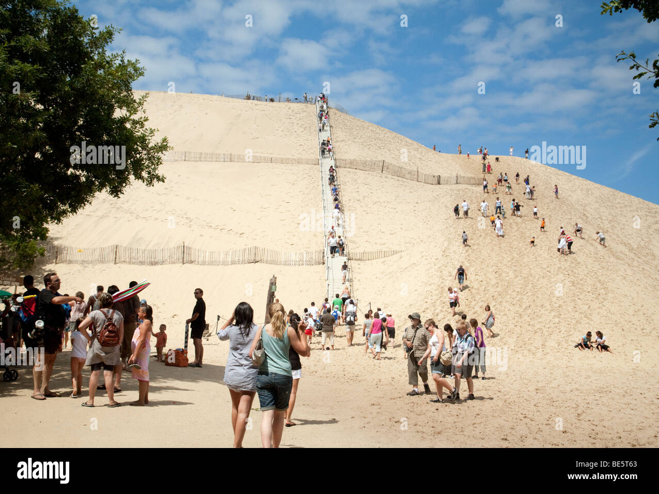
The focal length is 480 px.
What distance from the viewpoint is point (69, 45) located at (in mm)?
11679

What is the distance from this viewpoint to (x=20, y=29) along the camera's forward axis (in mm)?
11291

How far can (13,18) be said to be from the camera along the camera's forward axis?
11205 millimetres

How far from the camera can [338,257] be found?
31003 millimetres

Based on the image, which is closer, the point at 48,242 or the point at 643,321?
the point at 643,321

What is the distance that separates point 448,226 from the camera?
3076cm

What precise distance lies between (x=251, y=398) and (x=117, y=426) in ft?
8.07

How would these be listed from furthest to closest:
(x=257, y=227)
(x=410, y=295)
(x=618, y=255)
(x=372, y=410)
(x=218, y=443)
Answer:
1. (x=257, y=227)
2. (x=618, y=255)
3. (x=410, y=295)
4. (x=372, y=410)
5. (x=218, y=443)

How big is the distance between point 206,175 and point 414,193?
1921 cm

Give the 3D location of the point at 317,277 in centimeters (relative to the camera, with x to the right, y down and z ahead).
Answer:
(-76, 185, 2925)

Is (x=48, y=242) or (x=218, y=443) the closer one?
(x=218, y=443)

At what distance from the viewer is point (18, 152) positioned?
10.3 metres

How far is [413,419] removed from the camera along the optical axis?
368 inches

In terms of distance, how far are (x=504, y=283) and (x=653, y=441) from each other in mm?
15420

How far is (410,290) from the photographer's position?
24.9 meters

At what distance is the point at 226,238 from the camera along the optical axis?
112 ft

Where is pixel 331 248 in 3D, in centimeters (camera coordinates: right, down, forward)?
(10, 8, 3105)

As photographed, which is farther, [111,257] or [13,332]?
[111,257]

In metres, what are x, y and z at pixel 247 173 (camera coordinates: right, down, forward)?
(-7.67, -6.88, 44.68)

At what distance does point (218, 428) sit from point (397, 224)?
30.3 meters

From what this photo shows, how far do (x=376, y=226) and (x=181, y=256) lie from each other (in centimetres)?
1424

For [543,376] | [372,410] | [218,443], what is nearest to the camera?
[218,443]

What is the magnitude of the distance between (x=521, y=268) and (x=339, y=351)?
11.2 meters
